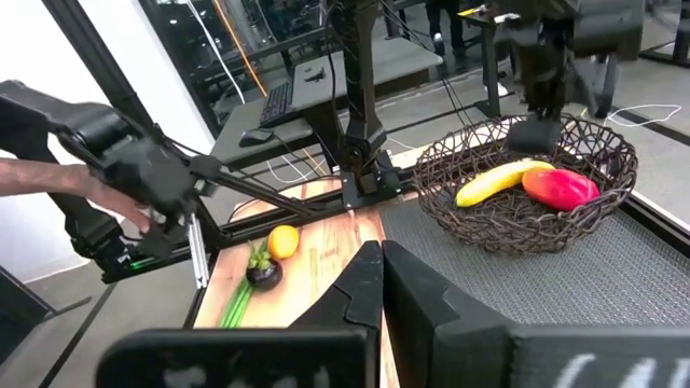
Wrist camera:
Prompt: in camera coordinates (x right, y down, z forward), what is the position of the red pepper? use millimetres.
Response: [313, -8, 524]

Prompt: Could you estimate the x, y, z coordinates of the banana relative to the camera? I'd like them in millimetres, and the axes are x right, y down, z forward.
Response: [264, -29, 612]

